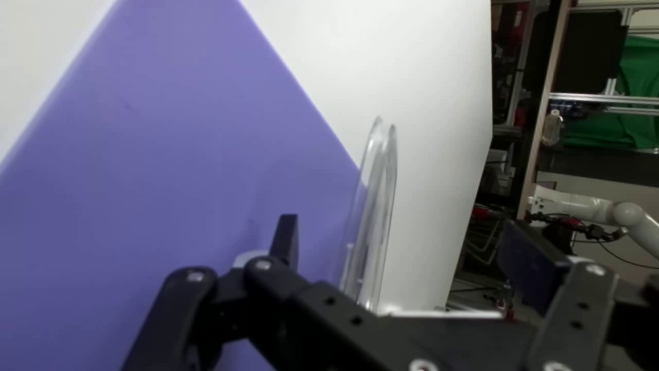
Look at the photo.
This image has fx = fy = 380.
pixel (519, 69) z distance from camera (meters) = 3.4
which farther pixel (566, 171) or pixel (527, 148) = pixel (566, 171)
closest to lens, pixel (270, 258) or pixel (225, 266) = pixel (270, 258)
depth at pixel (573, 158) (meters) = 4.0
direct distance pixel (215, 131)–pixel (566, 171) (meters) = 4.7
